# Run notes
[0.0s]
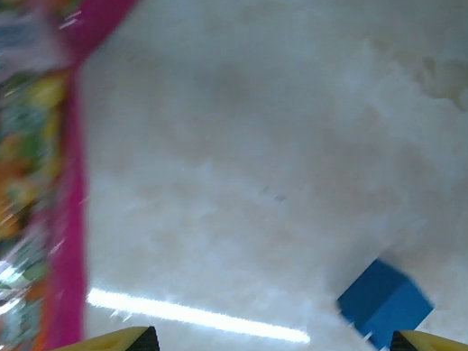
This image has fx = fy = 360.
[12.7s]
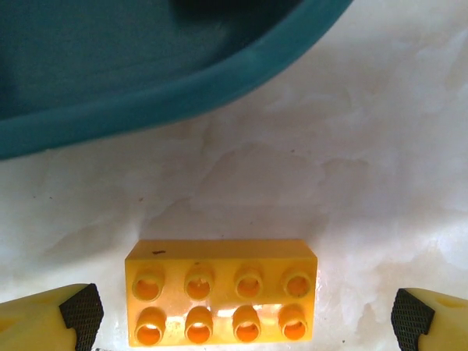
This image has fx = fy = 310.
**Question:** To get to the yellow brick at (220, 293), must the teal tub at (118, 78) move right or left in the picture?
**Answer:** right

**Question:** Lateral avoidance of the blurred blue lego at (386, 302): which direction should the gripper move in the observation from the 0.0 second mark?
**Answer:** left

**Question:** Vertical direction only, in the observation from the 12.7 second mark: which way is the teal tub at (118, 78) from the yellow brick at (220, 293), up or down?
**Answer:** up

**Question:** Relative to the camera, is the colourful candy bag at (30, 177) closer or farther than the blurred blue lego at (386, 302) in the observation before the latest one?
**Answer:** closer

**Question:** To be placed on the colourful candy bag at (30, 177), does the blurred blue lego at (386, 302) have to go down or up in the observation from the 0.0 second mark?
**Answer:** up

